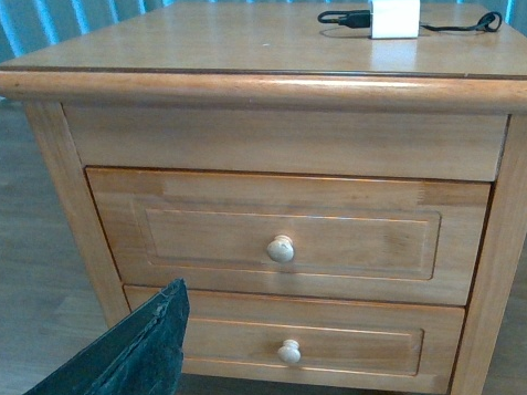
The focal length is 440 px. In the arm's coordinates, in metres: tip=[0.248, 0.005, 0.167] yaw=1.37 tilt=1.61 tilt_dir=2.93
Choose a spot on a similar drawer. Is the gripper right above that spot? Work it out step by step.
Similar drawer: at (303, 335)
Spot straight below the gripper: below the picture
Gap right in the picture ≈ -0.039 m
Gap up in the picture ≈ 0.288 m
Picture right, in the arm's axes = (cos(yaw), sin(yaw)) = (cos(1.37), sin(1.37)) = (0.199, 0.980)
Picture up, in the arm's axes = (-sin(yaw), cos(yaw)) = (-0.980, 0.199)
Move = gap right × picture right + gap up × picture up = -0.039 × (0.199, 0.980) + 0.288 × (-0.980, 0.199) = (-0.290, 0.019) m
Target = tip + move = (0.248, 0.005) + (-0.290, 0.019) = (-0.042, 0.024) m
Length of the move = √((-0.290)² + 0.019²) = 0.291 m
Lined up (within 0.02 m)? 0.291 ≥ 0.02, so no
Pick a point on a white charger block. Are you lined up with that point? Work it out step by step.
White charger block: at (394, 18)
Spot straight below the gripper: below the picture
Gap right in the picture ≈ 0.063 m
Gap up in the picture ≈ 0.378 m
Picture right, in the arm's axes = (cos(yaw), sin(yaw)) = (cos(1.37), sin(1.37)) = (0.199, 0.980)
Picture up, in the arm's axes = (-sin(yaw), cos(yaw)) = (-0.980, 0.199)
Move = gap right × picture right + gap up × picture up = 0.063 × (0.199, 0.980) + 0.378 × (-0.980, 0.199) = (-0.358, 0.137) m
Target = tip + move = (0.248, 0.005) + (-0.358, 0.137) = (-0.110, 0.142) m
Length of the move = √((-0.358)² + 0.137²) = 0.383 m
Lined up (within 0.02 m)? 0.383 ≥ 0.02, so no
